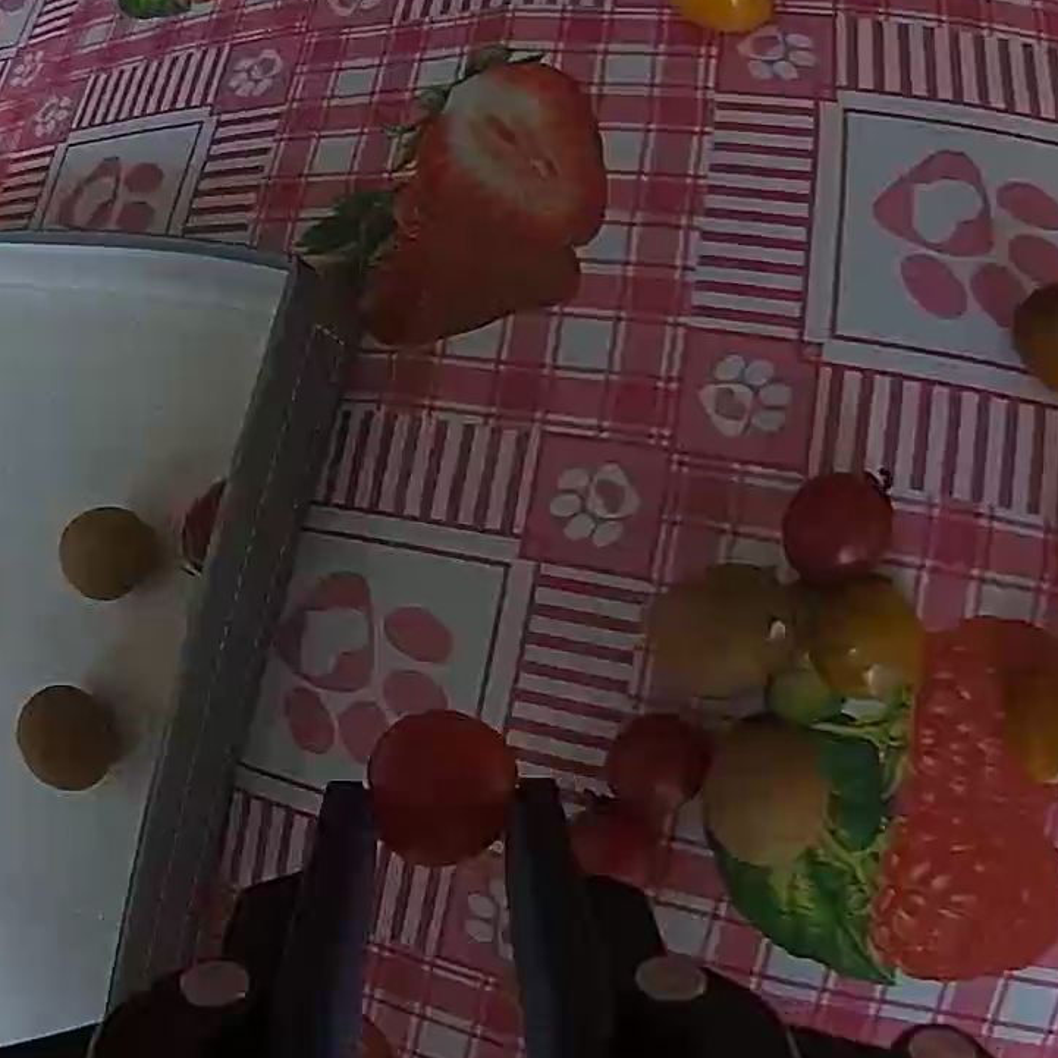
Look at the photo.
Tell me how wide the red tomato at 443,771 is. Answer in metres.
Looks like 0.020 metres.
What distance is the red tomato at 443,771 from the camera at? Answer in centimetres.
About 12.0 centimetres.
